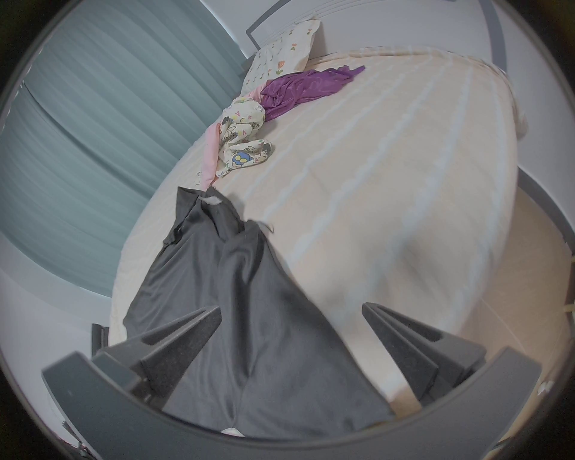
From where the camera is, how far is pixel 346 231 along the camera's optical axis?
147 mm

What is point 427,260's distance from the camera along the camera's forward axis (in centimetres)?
9.9

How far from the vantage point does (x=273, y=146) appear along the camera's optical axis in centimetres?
29.7

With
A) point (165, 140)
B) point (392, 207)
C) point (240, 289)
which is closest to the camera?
point (392, 207)

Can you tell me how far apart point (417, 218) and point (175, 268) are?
0.391m

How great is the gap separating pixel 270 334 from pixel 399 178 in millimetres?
208

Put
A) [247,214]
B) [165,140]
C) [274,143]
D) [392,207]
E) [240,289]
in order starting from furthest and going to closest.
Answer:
[165,140] → [274,143] → [247,214] → [240,289] → [392,207]

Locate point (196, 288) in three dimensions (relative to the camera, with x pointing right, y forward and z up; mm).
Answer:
(-143, 213, -92)

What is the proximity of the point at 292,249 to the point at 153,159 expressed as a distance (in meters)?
1.647

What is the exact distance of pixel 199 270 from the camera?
0.750 ft

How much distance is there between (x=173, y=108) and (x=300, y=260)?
65.28 inches

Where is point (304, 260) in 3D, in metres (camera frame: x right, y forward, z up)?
(0.018, 0.157, -0.031)

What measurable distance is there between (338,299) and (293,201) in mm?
129

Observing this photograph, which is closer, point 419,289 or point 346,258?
point 419,289

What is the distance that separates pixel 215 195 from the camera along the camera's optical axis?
0.228 metres

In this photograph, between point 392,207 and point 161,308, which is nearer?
point 392,207

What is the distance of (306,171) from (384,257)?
154 millimetres

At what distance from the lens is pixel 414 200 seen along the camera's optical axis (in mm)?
124

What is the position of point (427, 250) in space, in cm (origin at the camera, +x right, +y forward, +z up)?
(11.7, 10.2, -1.7)

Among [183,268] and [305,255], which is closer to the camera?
[305,255]

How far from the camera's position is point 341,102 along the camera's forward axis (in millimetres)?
265

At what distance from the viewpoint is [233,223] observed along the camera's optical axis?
0.210 meters

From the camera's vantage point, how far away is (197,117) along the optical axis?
1103 mm
